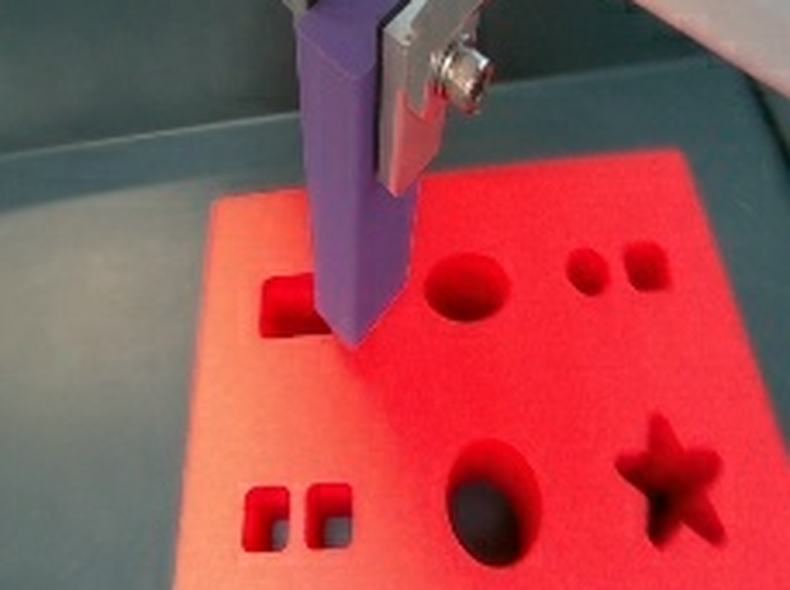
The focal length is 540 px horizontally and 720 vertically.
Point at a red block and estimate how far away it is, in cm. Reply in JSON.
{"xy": [560, 446], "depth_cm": 20.8}
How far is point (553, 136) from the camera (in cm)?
32.9
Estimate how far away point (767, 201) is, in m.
0.295
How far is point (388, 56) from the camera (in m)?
0.122
